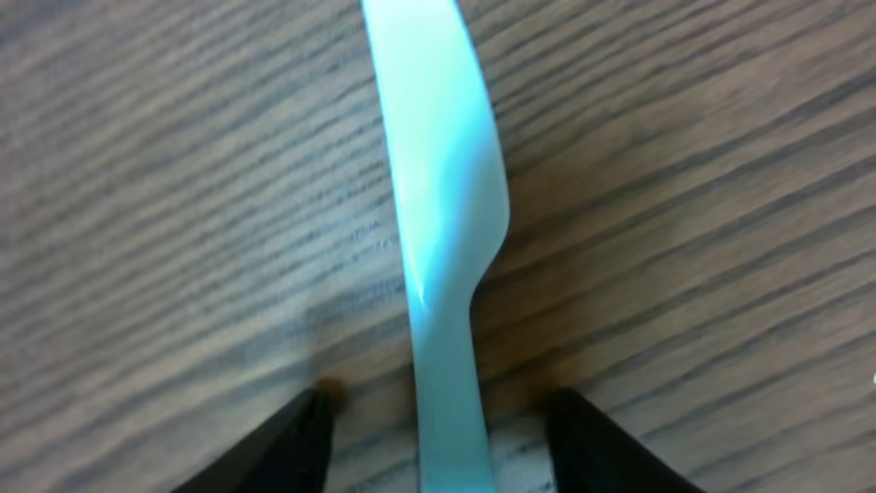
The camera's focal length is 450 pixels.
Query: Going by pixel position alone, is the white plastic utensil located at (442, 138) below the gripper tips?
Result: No.
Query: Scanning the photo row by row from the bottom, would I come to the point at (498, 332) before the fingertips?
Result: No.
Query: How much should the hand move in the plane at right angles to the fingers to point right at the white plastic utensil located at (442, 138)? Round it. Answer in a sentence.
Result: Go 0 cm to the right and 5 cm up.
